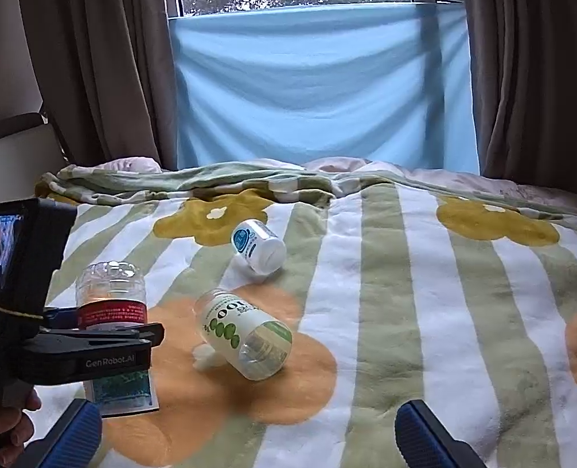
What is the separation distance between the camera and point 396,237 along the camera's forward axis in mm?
551

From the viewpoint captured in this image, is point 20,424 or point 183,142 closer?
point 20,424

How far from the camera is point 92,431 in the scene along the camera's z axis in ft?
0.29

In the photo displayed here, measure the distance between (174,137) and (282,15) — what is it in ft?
1.97

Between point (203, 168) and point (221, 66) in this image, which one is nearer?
point (203, 168)

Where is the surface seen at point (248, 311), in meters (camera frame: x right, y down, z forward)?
(-0.038, 0.074, 0.332)

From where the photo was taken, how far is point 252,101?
3.967 feet

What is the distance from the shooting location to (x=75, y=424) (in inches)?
3.11

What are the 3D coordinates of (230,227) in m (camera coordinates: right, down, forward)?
(-0.111, -0.013, 0.673)

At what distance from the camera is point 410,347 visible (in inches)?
13.98

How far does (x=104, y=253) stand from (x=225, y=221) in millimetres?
247

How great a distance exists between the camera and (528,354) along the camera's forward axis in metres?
0.31

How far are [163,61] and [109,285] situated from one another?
1091mm

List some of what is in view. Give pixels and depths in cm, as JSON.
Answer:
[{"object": "blue label", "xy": [241, 239], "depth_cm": 53.6}]

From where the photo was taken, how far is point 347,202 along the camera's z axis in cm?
70.8

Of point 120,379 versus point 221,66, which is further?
point 221,66

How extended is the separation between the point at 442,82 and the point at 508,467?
3.818 feet

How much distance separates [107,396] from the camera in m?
0.20
